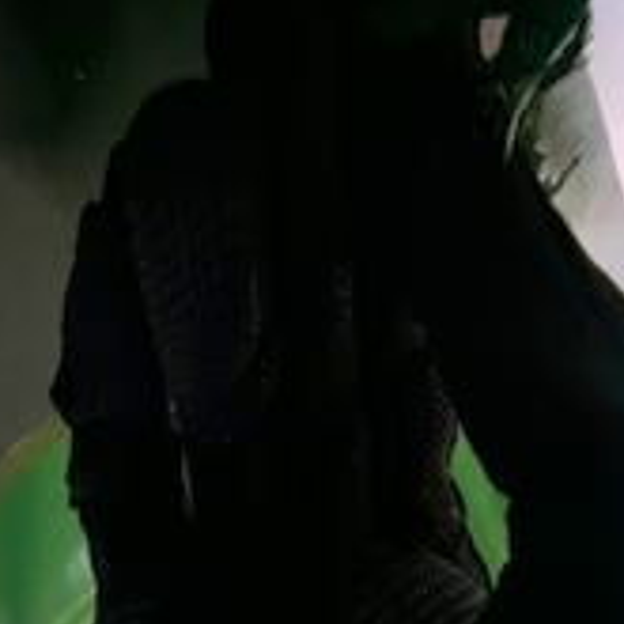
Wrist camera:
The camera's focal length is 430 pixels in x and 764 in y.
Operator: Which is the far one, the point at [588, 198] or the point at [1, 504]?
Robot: the point at [588, 198]
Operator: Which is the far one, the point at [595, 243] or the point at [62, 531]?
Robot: the point at [595, 243]
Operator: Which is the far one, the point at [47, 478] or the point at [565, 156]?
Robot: the point at [565, 156]
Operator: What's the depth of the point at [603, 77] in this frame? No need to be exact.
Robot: about 2.3 m
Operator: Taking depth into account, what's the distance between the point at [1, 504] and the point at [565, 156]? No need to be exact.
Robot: about 2.8 m
